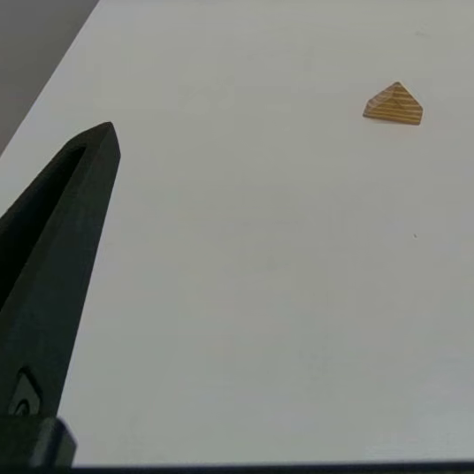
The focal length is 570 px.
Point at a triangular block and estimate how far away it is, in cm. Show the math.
Location: (391, 105)
Edges: (372, 98), (420, 105)
Size in pixels = sqrt((420 - 372)^2 + (105 - 98)^2) = 49 px
Real size: about 4.1 cm
Depth = focal length * real size / size in pixels = 570 * 4.1 / 49 = 47.7 cm
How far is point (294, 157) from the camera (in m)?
0.45
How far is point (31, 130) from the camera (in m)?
0.49
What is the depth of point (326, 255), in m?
0.37
